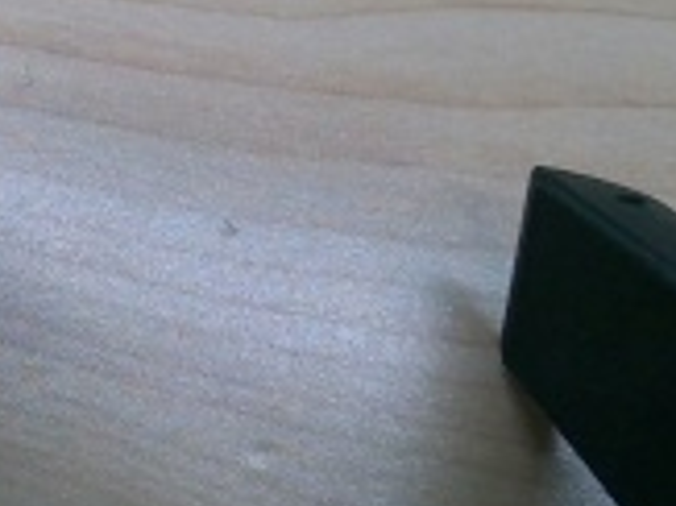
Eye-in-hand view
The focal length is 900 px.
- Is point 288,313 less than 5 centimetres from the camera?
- No
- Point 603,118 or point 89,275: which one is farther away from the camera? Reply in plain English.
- Point 603,118 is further away.
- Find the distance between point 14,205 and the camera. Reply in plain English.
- About 10.9 centimetres.
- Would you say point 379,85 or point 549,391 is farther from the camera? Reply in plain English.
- Probably point 379,85.
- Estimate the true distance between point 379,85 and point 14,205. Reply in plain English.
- The distance is about 5.2 centimetres.
